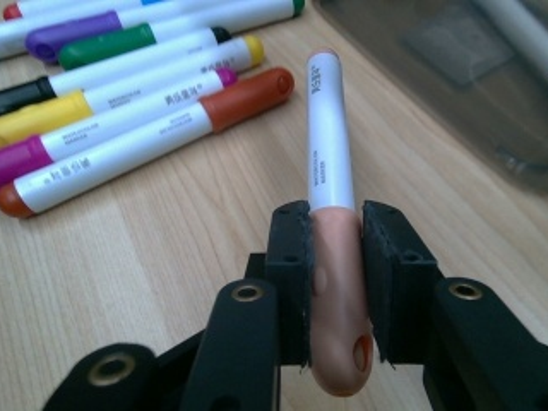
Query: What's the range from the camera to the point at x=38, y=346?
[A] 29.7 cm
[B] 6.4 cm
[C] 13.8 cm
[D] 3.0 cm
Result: C
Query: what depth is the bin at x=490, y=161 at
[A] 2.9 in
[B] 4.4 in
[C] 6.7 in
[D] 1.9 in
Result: C
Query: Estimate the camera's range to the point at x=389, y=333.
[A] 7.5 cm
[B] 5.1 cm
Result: A
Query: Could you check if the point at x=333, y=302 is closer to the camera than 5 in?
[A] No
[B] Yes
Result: B
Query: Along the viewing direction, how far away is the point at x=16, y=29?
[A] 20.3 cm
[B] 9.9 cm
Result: A
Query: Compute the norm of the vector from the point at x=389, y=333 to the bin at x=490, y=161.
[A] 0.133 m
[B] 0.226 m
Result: A
